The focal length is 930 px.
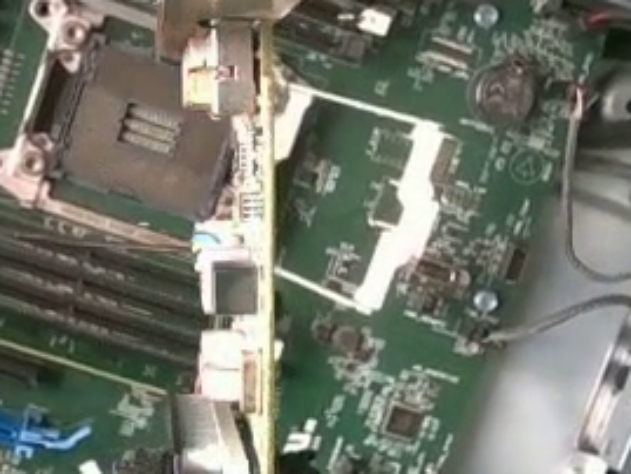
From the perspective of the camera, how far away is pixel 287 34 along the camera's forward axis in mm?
317

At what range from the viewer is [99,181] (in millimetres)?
312

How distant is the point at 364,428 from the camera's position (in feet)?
1.14

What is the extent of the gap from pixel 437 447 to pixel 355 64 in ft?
0.47

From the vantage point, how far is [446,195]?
1.112ft

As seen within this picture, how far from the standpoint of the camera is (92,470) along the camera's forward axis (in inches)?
12.92

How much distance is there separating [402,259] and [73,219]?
113mm

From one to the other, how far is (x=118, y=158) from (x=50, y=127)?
26 mm

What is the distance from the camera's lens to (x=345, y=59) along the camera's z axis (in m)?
0.32

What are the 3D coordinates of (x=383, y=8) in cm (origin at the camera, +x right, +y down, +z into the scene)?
(2.2, -7.7, 31.3)

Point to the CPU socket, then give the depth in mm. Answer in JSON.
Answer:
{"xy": [111, 116], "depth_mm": 310}

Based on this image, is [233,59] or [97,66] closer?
[233,59]

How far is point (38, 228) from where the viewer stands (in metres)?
0.31

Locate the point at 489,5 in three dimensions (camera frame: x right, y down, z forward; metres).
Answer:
(0.059, -0.080, 0.330)

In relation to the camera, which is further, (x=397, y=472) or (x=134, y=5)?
(x=397, y=472)

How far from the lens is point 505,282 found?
1.141 ft

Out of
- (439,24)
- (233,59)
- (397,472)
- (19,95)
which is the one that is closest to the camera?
(233,59)

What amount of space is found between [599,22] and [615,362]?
13.5cm

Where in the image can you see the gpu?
[228,224]
